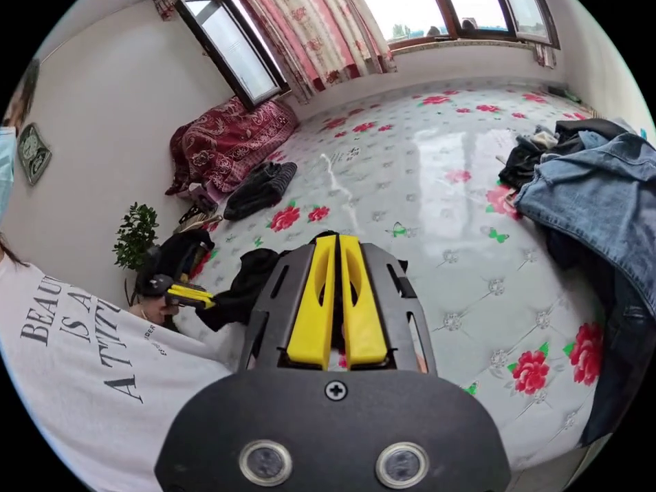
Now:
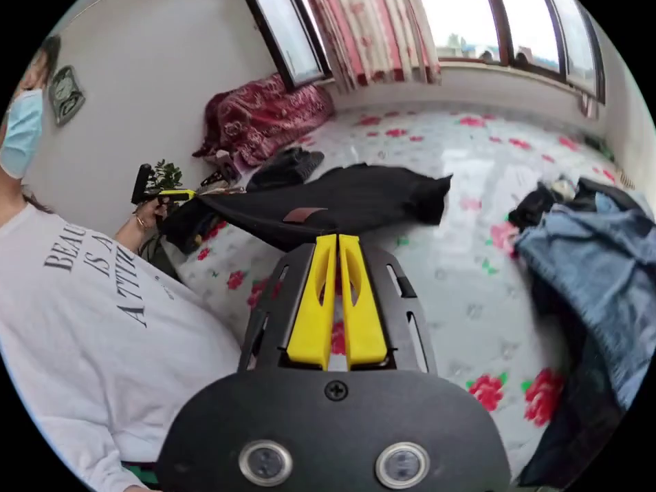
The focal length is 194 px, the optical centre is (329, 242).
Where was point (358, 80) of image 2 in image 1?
[315, 85]
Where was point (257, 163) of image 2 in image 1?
[231, 189]
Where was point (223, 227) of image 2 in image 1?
[207, 260]
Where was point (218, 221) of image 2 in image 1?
[201, 255]
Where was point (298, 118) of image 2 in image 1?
[264, 135]
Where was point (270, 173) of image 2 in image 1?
[245, 194]
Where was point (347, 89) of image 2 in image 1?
[306, 97]
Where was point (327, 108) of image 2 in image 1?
[291, 121]
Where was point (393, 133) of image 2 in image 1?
[361, 128]
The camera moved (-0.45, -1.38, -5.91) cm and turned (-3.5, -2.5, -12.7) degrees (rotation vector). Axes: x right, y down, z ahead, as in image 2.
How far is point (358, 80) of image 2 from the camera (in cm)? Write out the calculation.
Same point in image 1: (315, 85)
Lens distortion: too large to triangulate
Depth ≈ 144.1 cm
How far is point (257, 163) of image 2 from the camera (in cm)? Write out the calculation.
Same point in image 1: (231, 189)
Lens distortion: too large to triangulate
Depth ≈ 143.6 cm
